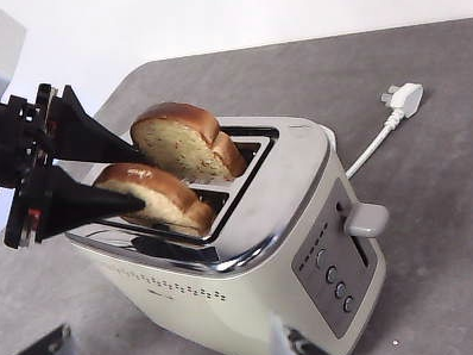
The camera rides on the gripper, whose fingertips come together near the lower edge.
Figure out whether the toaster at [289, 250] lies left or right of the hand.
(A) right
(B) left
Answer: (A) right
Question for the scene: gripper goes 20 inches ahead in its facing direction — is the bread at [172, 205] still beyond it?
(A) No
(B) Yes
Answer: (A) No
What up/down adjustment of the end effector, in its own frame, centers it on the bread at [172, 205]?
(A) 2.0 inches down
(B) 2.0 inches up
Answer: (A) 2.0 inches down
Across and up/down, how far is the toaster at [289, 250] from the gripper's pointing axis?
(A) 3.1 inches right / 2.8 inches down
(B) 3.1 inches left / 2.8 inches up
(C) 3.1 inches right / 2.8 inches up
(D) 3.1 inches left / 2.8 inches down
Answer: (A) 3.1 inches right / 2.8 inches down
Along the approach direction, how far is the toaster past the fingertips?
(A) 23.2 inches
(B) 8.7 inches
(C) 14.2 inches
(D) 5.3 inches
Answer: (B) 8.7 inches
